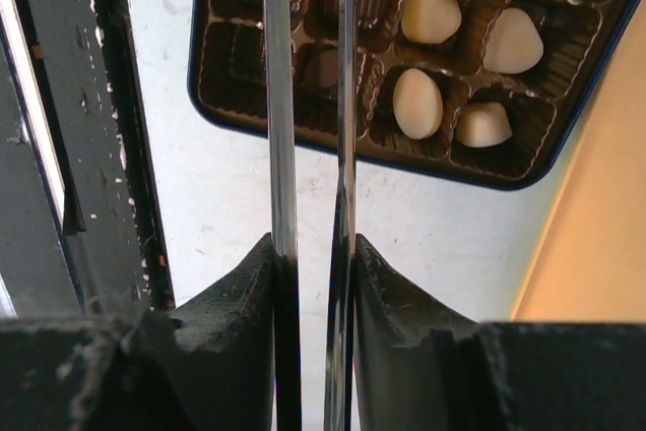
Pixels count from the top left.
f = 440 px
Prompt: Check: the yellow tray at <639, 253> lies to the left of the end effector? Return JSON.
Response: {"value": false}

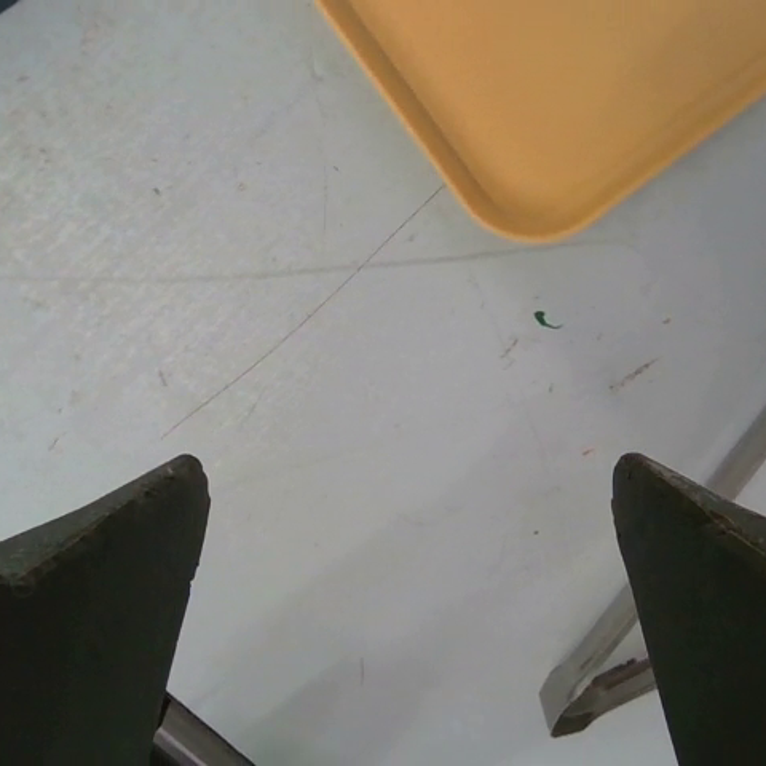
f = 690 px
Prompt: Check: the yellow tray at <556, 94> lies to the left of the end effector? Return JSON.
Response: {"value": false}

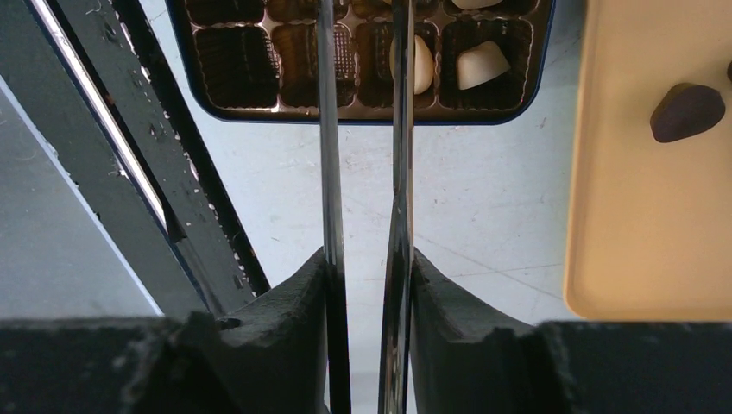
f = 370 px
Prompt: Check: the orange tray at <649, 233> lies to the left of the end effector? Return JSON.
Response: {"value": false}

